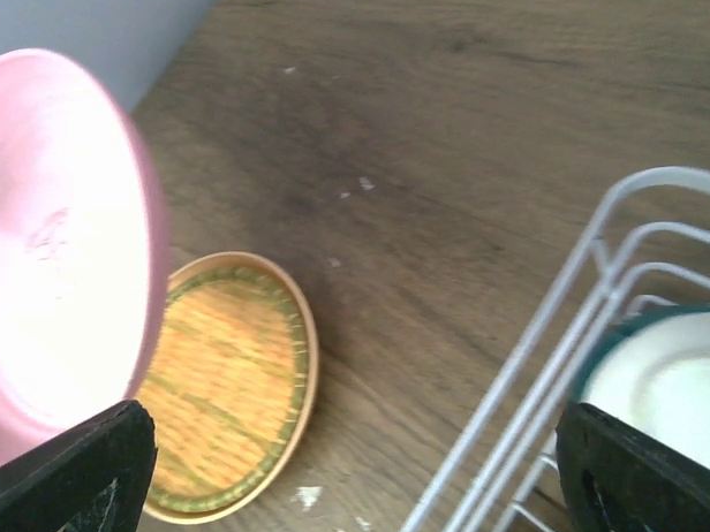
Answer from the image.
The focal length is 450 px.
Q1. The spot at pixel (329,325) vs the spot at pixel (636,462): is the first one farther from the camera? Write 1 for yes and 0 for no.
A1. 1

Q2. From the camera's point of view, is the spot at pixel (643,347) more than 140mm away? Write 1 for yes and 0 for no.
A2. 1

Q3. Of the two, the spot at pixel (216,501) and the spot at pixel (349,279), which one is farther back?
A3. The spot at pixel (349,279)

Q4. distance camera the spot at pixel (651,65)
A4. 305mm

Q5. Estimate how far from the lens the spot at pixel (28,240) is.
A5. 240mm

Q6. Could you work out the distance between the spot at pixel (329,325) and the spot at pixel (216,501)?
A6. 140mm

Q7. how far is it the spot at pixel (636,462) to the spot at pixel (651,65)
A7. 329mm

